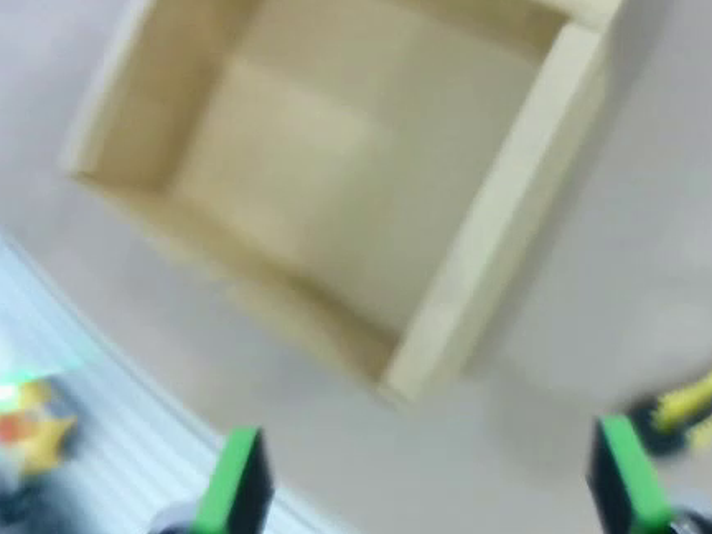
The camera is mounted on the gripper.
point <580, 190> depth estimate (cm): 29.7
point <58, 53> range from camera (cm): 46.0
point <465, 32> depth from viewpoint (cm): 31.9
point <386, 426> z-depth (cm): 34.6
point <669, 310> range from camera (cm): 27.9
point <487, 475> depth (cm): 32.1
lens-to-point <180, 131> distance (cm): 38.4
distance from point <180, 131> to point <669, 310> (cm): 32.0
